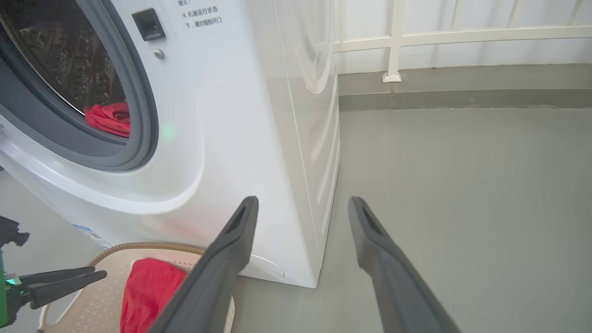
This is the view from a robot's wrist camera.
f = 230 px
<question>What is the distance between the blue-edged label at (90, 231) and pixel (365, 100), measured point to point (mm)?</question>
<answer>approx. 895 mm</answer>
<question>What is the distance between pixel (160, 107) and pixel (104, 157), measured point to point (mm)?</question>
<answer>approx. 172 mm</answer>
<question>What is the distance between pixel (329, 102) and pixel (341, 281), measured point to point (mm)?</question>
<answer>approx. 337 mm</answer>
<question>What is the distance between pixel (158, 269) and pixel (44, 110), measured point to point (mm)?</question>
<answer>approx. 323 mm</answer>
<question>Is it the blue-edged label at (90, 231) or pixel (329, 102) that's closer to the camera?</question>
<answer>pixel (329, 102)</answer>
<question>distance from camera to pixel (365, 100) (mm)?</question>
<answer>approx. 842 mm</answer>
<question>Tell me which of pixel (158, 269) and pixel (160, 107) is more distant from the lens.</question>
<answer>pixel (158, 269)</answer>
<question>What is the depth value of pixel (44, 110) (mm)?</question>
<answer>approx. 329 mm</answer>
